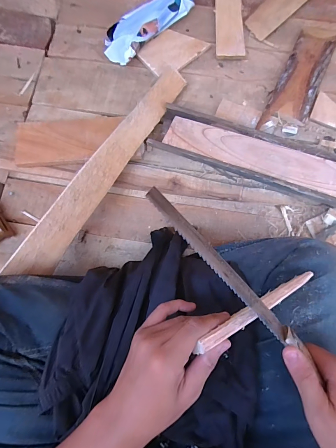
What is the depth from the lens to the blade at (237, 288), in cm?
26.3
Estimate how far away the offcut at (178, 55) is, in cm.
62.8
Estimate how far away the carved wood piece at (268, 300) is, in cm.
29.3
